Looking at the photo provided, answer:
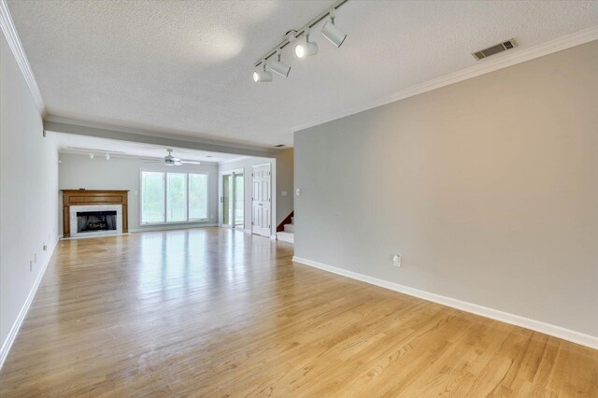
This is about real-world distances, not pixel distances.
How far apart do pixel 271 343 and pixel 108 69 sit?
3.10 meters

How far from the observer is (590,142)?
223 cm

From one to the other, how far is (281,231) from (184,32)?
20.3 feet

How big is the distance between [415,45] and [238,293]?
3233 mm

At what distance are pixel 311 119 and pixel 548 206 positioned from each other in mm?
3215

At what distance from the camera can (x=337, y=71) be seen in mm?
2855

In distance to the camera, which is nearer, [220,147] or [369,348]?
[369,348]

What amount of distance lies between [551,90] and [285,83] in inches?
99.8

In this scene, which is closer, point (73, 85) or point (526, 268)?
point (526, 268)

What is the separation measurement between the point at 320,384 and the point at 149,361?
50.1 inches

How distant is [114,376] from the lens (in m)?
1.85

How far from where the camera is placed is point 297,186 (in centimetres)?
507

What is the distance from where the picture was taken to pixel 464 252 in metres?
2.93

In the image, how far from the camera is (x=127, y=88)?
327 cm

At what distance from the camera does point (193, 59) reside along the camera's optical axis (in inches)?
102

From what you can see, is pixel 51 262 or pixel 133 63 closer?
pixel 133 63

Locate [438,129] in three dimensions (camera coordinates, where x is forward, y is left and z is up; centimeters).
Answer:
(313, -160, 80)

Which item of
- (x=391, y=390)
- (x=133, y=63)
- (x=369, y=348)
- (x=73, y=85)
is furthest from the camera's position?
(x=73, y=85)

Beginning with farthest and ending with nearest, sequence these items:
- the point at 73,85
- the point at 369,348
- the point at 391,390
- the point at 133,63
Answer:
the point at 73,85, the point at 133,63, the point at 369,348, the point at 391,390

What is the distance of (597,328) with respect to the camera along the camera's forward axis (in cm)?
222

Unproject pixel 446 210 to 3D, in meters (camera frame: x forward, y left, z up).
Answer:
(3.08, -1.66, -0.13)

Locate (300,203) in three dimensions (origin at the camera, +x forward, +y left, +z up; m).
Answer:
(5.02, -0.03, -0.08)

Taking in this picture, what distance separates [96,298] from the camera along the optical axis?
3.24 meters
